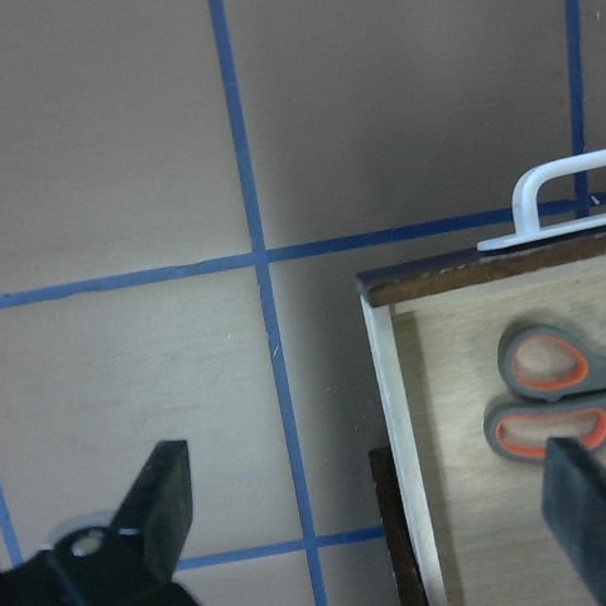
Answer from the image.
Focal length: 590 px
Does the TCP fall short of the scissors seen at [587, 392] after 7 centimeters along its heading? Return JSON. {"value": true}
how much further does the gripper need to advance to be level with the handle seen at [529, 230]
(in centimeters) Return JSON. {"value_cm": 13.7}
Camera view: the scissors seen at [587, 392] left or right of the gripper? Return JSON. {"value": "right"}
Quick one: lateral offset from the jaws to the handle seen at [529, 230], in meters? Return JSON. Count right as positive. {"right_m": 0.083}
